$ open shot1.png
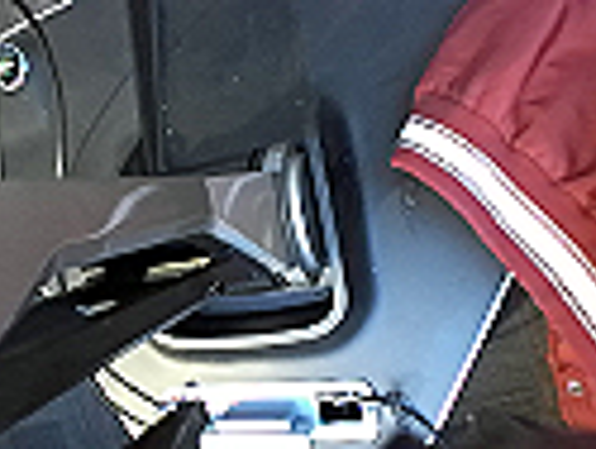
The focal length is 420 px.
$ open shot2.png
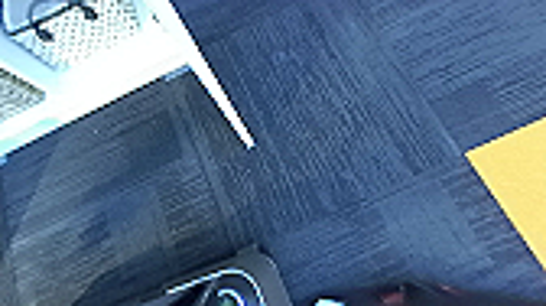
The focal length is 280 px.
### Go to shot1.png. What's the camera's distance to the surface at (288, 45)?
405 mm

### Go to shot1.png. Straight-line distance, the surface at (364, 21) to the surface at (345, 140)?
108 mm

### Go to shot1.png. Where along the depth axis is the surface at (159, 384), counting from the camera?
449 mm

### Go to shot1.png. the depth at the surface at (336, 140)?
389 mm

